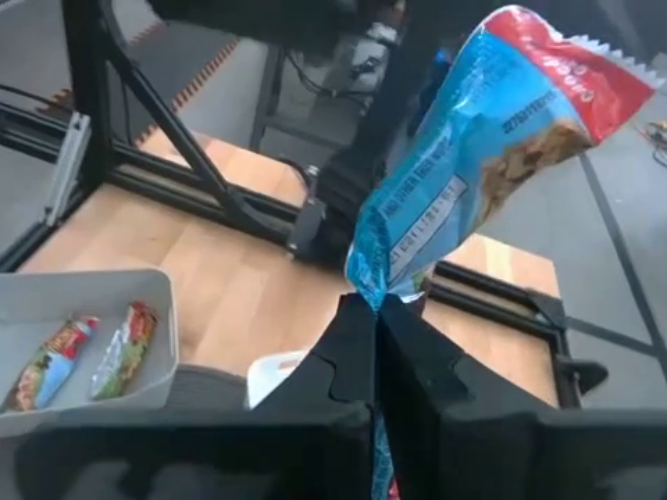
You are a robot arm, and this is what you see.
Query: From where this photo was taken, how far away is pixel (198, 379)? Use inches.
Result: ~19.7 in
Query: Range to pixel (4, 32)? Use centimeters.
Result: ~231.6 cm
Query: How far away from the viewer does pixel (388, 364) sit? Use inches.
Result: ~3.3 in
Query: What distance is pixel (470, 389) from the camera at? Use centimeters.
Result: ~6.3 cm
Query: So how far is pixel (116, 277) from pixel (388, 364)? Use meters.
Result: ~0.462 m
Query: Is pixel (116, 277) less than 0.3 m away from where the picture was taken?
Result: no
